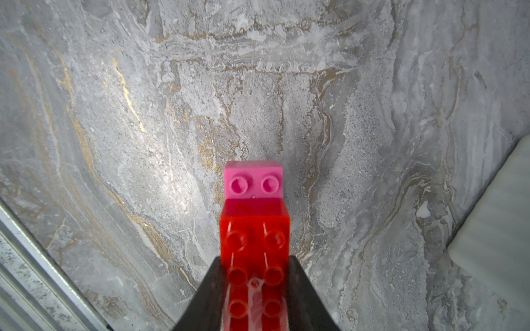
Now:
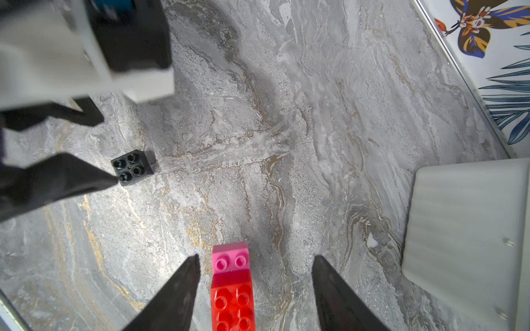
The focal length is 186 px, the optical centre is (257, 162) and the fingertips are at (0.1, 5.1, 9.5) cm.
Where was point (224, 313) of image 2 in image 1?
[242, 256]
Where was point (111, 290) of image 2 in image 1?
[105, 196]
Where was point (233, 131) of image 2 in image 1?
[282, 15]
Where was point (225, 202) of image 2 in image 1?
[253, 121]
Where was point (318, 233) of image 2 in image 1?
[362, 187]
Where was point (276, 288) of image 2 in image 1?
[295, 236]
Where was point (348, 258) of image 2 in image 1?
[389, 222]
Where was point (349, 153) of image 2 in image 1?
[440, 90]
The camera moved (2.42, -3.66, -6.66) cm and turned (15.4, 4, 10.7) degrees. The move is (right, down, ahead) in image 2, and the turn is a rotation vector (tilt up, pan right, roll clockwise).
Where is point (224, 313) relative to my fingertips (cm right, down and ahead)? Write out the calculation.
Match in image 1: (242, 256)
Lens distortion: small, but non-square pixels can throw off triangulation
Depth ≈ 14.4 cm
Right of the camera ≈ -2.5 cm
Down from the camera ≈ 11.0 cm
From the fingertips = (right, down, depth) - fingertips = (-2.5, 11.0, 14.4) - (0.1, 5.1, 9.5) = (-2.6, 5.9, 4.9) cm
If I closed now, would that point be between the fingertips? no
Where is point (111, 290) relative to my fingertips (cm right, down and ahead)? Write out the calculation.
Match in image 1: (105, 196)
Lens distortion: small
Without the rotation = (105, 196) rotated by (-15.4, -4, -10.7) degrees = (77, 292)
Parallax in x = 77 - 111 = -34 px
Pixels from centre = 77 - 257 = -180 px
Depth = (focal length · move right - pixels from centre · move ahead) / parallax = (186 · 2.42 - (-180) · (-6.66)) / (-34) = (450.12 - 1198.8) / (-34) = -748.68 / (-34) = 22.0 cm
Right of the camera ≈ -17.2 cm
Down from the camera ≈ 14.2 cm
From the fingertips = (right, down, depth) - fingertips = (-17.2, 14.2, 22.0) - (0.1, 5.1, 9.5) = (-17.3, 9.1, 12.5) cm
If I closed now, would that point be between the fingertips? no
